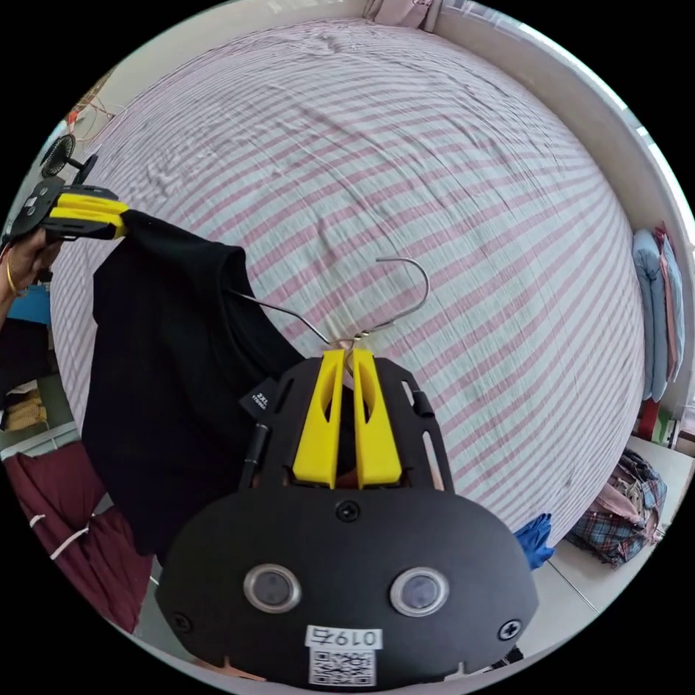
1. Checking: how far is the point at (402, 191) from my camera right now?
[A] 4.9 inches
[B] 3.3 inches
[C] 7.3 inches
C
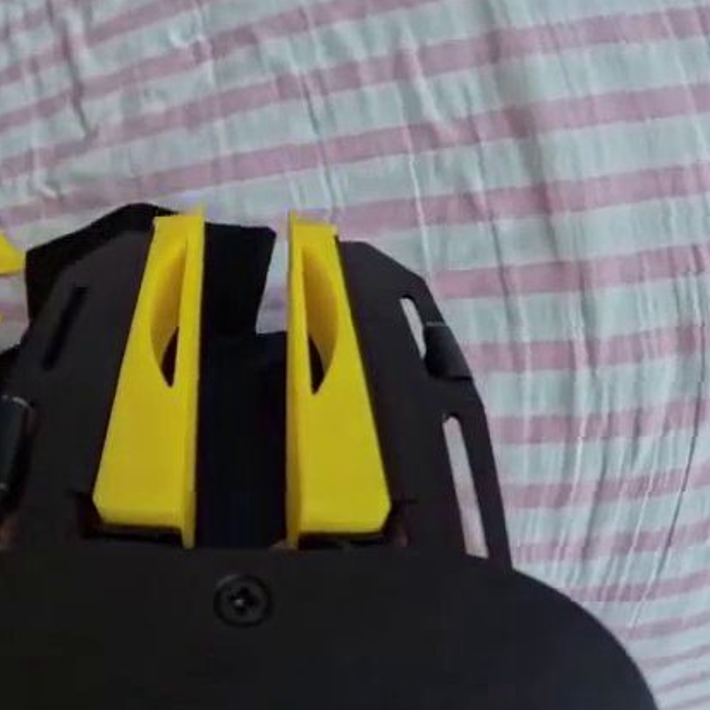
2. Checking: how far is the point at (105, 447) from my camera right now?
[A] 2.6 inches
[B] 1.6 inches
A
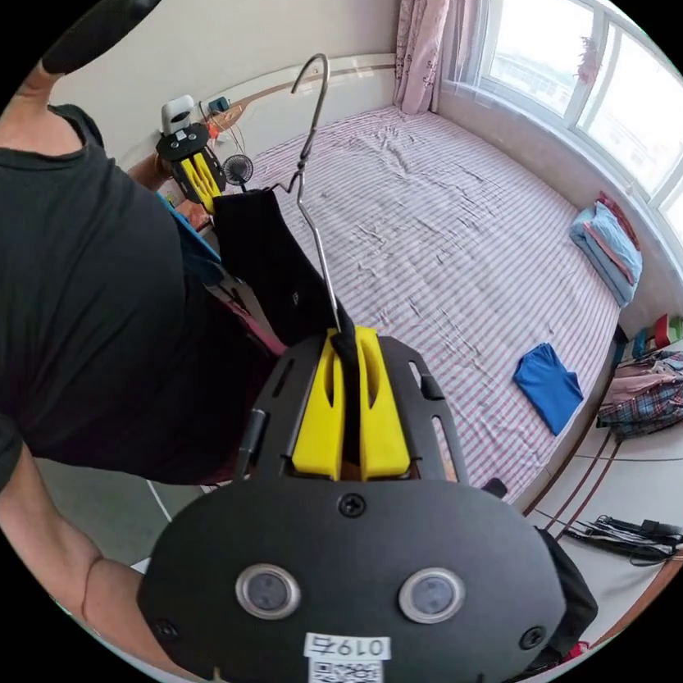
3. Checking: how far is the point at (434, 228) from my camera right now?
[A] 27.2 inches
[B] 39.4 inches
B
